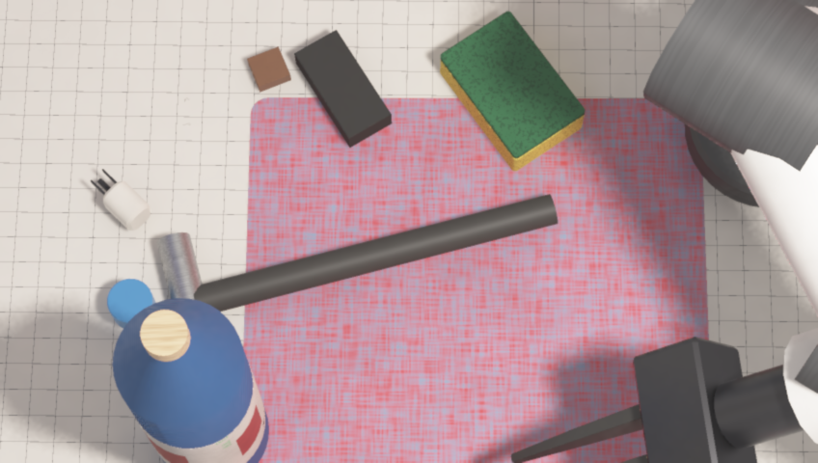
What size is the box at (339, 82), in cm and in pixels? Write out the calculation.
Real size ≈ 8.9 cm
Edges: (314, 42), (372, 134)
Size in pixels = √((372 − 314)² + (134 − 42)²) = 109 px
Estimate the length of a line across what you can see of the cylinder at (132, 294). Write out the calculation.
Real size ≈ 3.6 cm
Edges: (110, 313), (146, 284)
Size in pixels = √((146 − 110)² + (313 − 284)²) = 46 px
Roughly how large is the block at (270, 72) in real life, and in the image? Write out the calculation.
Real size ≈ 3.0 cm
Edges: (262, 52), (275, 85)
Size in pixels = √((275 − 262)² + (85 − 52)²) = 35 px
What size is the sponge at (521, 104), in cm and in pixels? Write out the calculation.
Real size ≈ 11.0 cm
Edges: (470, 35), (553, 146)
Size in pixels = √((553 − 470)² + (146 − 35)²) = 139 px
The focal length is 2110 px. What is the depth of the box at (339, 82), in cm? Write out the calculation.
Distance from the camera = focal length × real size ÷ size in pixels = 2110 × 8.9 ÷ 109 = 172.3 cm
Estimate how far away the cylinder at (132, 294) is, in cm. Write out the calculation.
Distance from the camera = focal length × real size ÷ size in pixels = 2110 × 3.6 ÷ 46 = 165.1 cm
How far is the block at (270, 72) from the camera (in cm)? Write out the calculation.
Distance from the camera = focal length × real size ÷ size in pixels = 2110 × 3.0 ÷ 35 = 180.9 cm
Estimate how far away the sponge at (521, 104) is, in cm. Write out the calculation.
Distance from the camera = focal length × real size ÷ size in pixels = 2110 × 11.0 ÷ 139 = 167.0 cm
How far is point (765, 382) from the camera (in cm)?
137.1
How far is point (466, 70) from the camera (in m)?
1.676
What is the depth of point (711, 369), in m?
1.410
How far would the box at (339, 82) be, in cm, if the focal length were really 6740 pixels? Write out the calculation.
Distance from the camera = focal length × real size ÷ size in pixels = 6740 × 8.9 ÷ 109 = 550.3 cm
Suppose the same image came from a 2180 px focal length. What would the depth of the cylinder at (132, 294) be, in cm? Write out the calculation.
Distance from the camera = focal length × real size ÷ size in pixels = 2180 × 3.6 ÷ 46 = 170.6 cm
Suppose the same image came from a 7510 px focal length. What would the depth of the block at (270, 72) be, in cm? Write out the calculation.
Distance from the camera = focal length × real size ÷ size in pixels = 7510 × 3.0 ÷ 35 = 643.7 cm
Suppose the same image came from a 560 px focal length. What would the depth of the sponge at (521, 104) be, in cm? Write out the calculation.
Distance from the camera = focal length × real size ÷ size in pixels = 560 × 11.0 ÷ 139 = 44.3 cm
